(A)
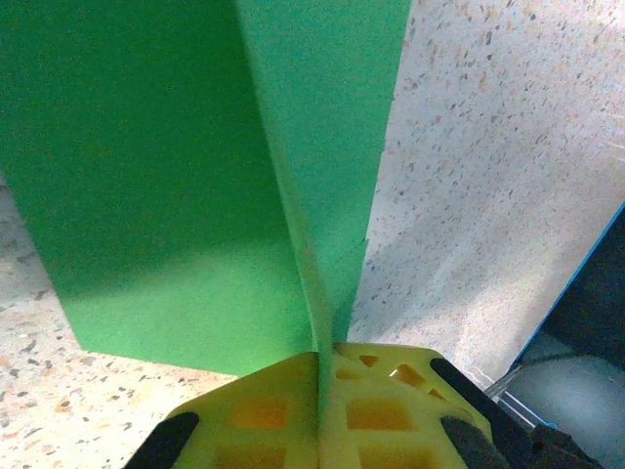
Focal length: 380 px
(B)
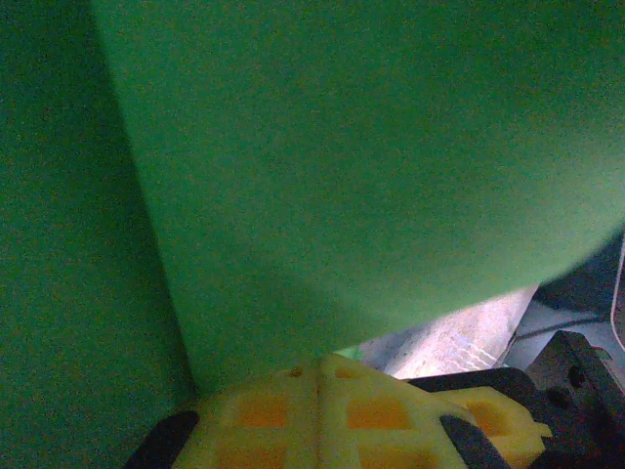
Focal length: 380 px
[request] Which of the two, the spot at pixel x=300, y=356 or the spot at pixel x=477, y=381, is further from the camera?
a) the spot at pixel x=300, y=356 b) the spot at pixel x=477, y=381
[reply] b
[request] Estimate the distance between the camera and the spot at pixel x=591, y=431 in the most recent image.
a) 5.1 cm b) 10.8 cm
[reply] b
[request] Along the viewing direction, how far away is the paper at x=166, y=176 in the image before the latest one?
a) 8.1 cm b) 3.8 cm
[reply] a
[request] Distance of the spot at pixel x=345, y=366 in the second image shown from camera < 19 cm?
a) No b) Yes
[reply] b
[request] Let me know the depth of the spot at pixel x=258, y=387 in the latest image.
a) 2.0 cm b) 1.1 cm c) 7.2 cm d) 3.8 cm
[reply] c
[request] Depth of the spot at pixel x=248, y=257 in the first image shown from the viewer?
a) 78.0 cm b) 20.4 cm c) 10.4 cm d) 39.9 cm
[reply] c
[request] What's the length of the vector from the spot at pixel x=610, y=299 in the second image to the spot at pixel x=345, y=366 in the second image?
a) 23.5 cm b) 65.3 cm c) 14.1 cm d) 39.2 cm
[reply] b
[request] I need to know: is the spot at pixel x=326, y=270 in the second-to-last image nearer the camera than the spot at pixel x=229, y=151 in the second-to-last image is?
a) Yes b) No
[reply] b
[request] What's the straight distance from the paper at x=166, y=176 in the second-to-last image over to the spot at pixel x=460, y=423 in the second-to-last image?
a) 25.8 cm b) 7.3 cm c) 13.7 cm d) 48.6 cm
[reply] b
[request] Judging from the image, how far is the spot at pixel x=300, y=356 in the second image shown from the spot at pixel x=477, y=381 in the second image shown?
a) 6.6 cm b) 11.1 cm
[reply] a
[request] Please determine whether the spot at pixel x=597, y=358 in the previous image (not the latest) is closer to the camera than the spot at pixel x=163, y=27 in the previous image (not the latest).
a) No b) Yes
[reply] a
